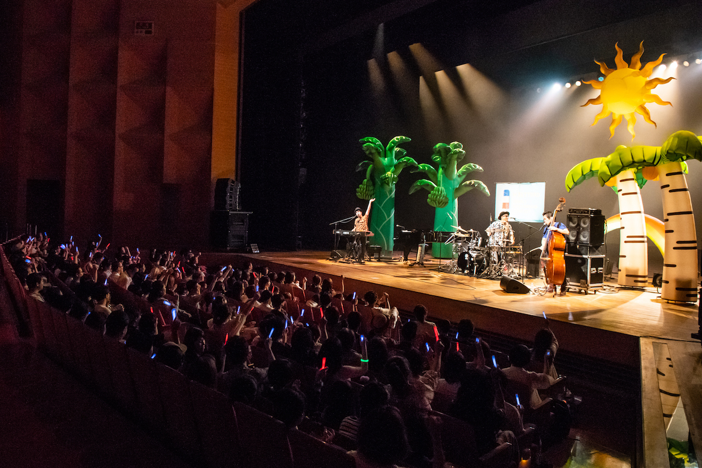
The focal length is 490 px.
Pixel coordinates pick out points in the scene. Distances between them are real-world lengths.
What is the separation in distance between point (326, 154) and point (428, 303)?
7.97 meters

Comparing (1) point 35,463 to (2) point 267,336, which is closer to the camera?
(1) point 35,463

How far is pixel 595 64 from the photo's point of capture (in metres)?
9.62

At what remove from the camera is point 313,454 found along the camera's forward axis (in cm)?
181

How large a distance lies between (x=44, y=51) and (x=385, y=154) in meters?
8.78

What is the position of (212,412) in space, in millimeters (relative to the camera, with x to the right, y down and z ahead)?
(-638, 824, 2244)

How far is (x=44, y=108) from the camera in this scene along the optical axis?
1210 cm

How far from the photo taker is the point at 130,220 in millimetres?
11875

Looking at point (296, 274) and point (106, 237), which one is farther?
point (106, 237)

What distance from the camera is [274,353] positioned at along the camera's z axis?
10.8 feet

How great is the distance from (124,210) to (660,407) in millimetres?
11638

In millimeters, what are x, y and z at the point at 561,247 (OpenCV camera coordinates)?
(2866, 187, 6613)

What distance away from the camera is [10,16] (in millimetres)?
12094

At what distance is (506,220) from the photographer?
8.39 meters

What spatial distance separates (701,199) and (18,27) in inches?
603

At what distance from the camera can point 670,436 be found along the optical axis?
103 inches

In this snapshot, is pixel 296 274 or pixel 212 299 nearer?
pixel 212 299

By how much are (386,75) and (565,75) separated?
14.3ft

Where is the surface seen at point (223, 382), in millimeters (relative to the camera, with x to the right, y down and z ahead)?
(-700, 819, 2676)

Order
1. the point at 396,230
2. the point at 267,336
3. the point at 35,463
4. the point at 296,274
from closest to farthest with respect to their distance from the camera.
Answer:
the point at 35,463
the point at 267,336
the point at 296,274
the point at 396,230

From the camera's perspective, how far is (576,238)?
770 cm

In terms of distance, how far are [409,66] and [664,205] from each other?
7.38 metres

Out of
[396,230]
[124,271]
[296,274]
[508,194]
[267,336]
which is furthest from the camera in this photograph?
[396,230]
